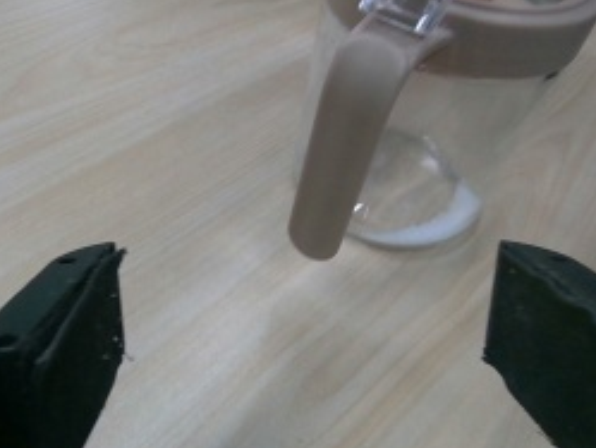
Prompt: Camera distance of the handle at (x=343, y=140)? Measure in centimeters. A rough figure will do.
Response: 13 cm

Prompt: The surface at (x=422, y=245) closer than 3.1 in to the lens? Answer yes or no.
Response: no

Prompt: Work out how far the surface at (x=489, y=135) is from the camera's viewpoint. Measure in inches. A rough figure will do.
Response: 7 in

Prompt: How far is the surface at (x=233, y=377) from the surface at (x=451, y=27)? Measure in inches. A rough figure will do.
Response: 4 in

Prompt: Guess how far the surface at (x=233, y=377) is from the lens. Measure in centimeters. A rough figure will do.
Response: 15 cm

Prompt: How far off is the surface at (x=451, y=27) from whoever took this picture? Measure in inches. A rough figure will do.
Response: 5 in

